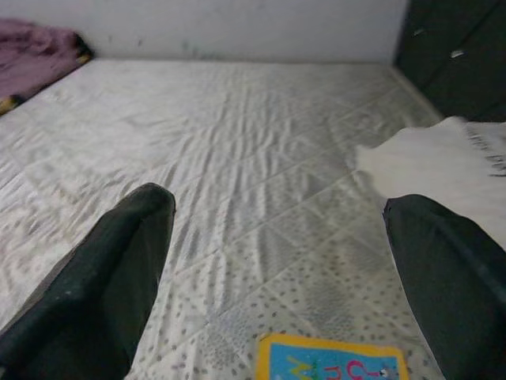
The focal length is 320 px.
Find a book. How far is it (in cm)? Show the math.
Position in the image: (331, 360)
Endpoints: (256, 356), (403, 356)
Size in pixels = 403 - 256 = 147 px
Real size ~ 19.2 cm
Distance = focal length * real size / size in pixels = 320 * 19.2 / 147 = 41.8 cm
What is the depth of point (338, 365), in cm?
40.9
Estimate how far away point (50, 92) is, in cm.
111.1
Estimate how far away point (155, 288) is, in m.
0.087
